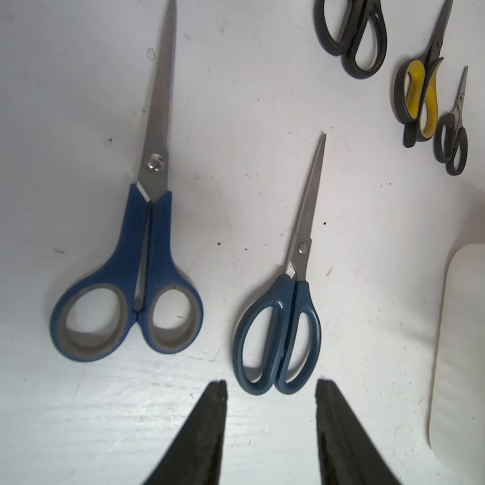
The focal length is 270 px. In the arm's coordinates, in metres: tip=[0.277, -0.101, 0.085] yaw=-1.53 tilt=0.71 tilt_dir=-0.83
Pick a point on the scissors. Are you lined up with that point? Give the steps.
Scissors: pixel (119, 275)
Spot straight below the gripper: (202, 326)
Gap right in the image ≈ -0.042 m
Gap up in the image ≈ 0.033 m
Image right, in the arm's axes = (cos(yaw), sin(yaw)) = (cos(-1.53), sin(-1.53)) = (0.041, -0.999)
Image up, in the arm's axes = (-sin(yaw), cos(yaw)) = (0.999, 0.041)
Move = gap right × image right + gap up × image up = -0.042 × (0.041, -0.999) + 0.033 × (0.999, 0.041) = (0.031, 0.043) m
Goal = tip + move = (0.277, -0.101) + (0.031, 0.043) = (0.308, -0.058) m
Length of the move = √(0.031² + 0.043²) = 0.053 m
Lined up (within 0.02 m)? 0.053 ≥ 0.02, so no
